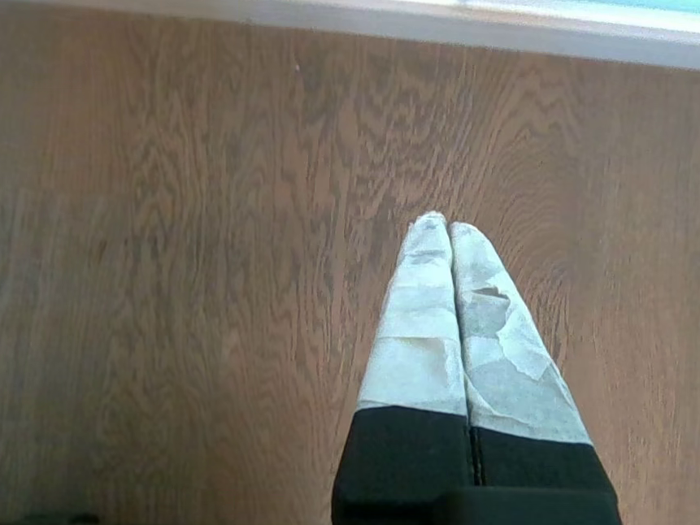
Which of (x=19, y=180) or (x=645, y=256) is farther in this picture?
(x=19, y=180)

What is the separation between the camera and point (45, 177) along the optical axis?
65.0 cm

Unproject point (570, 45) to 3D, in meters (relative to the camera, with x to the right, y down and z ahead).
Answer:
(0.258, -0.254, 0.591)

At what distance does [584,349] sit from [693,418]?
0.155 meters

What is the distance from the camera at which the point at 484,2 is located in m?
0.548

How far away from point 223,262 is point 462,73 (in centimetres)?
36.0

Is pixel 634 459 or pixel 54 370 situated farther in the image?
pixel 54 370

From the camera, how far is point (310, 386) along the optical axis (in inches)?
24.09

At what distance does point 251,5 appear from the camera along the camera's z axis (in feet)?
2.015

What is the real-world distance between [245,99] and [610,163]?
0.441m

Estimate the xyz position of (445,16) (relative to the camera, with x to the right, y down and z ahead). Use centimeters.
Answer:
(10.7, -27.4, 57.6)

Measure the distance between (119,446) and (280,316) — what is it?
0.774ft

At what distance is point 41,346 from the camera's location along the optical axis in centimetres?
63.8

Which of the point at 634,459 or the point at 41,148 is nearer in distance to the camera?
the point at 634,459

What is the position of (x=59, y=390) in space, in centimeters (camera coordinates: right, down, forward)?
(-33.3, 14.8, 63.3)

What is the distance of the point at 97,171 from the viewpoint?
2.120 feet

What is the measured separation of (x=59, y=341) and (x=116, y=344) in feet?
0.218

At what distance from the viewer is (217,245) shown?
2.068ft

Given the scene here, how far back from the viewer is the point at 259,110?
63.6cm

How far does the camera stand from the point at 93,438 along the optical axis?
626mm

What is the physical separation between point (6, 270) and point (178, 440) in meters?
0.284
